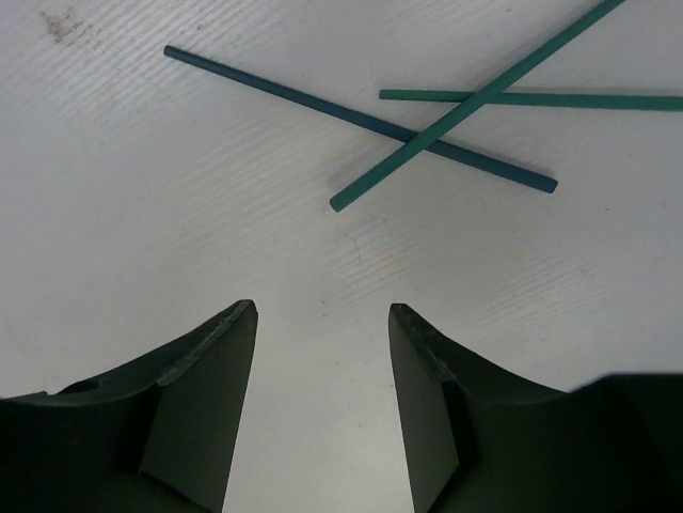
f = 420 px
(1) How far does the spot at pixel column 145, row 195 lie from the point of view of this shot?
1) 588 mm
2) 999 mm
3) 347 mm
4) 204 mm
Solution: 4
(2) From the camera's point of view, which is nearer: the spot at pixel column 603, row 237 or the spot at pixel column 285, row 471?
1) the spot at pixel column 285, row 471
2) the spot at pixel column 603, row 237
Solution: 2
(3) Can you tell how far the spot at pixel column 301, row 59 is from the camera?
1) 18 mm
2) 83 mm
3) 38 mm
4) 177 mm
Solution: 4
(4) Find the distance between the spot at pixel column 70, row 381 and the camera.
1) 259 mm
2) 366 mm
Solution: 1
